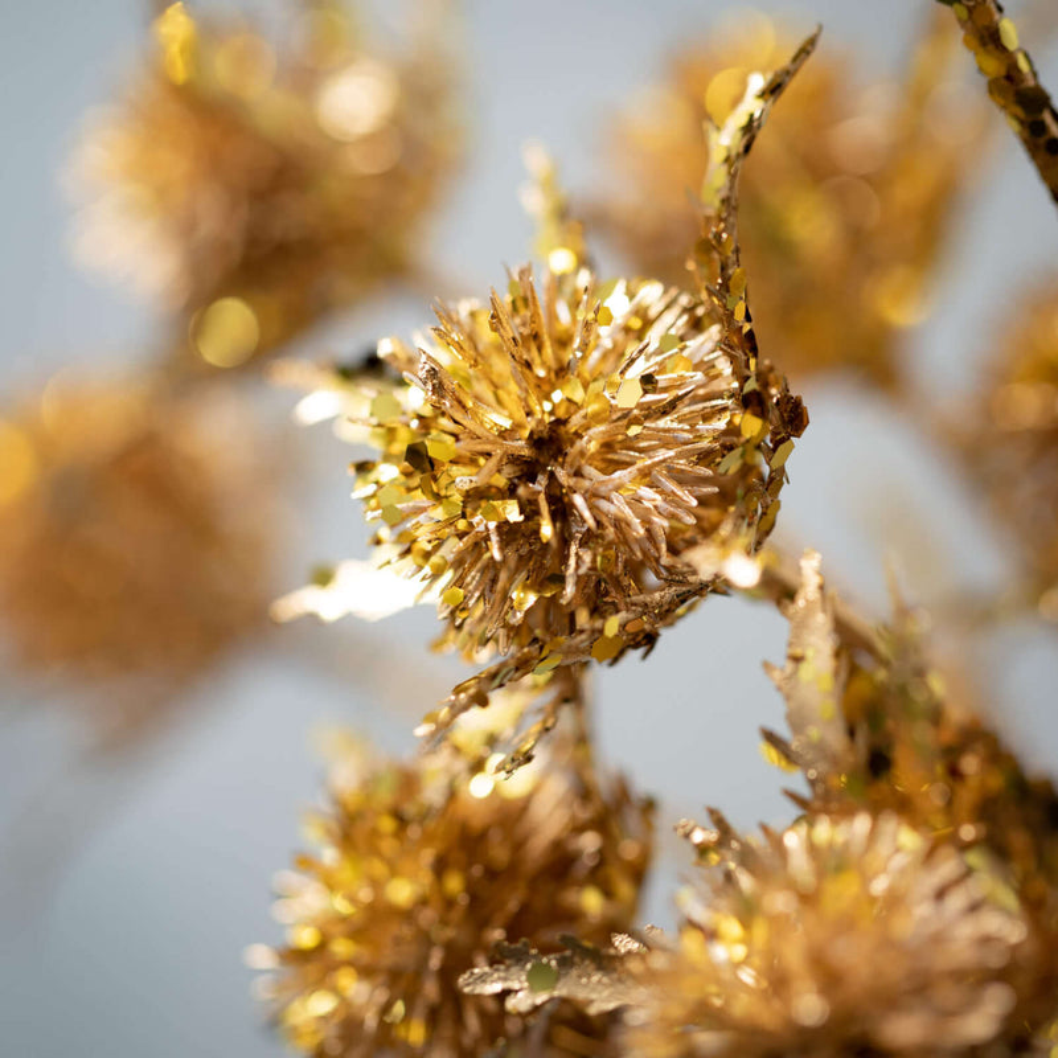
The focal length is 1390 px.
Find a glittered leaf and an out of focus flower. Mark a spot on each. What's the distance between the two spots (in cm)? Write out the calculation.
Glittered leaf: at (558, 976), depth ≈ 8.2 cm
Out of focus flower: at (807, 193), depth ≈ 14.0 cm
Difference across the image ≈ 6.6 cm
Depth difference = 14.0 − 8.2 = 5.8 cm
Straight-line distance = √(difference across the image² + depth difference²) = √(6.6² + 5.8²) = 8.8 cm
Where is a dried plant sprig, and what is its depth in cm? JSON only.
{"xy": [583, 445], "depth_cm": 8.2}
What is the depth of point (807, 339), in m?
0.15
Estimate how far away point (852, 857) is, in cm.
7.7
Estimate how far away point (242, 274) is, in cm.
16.0
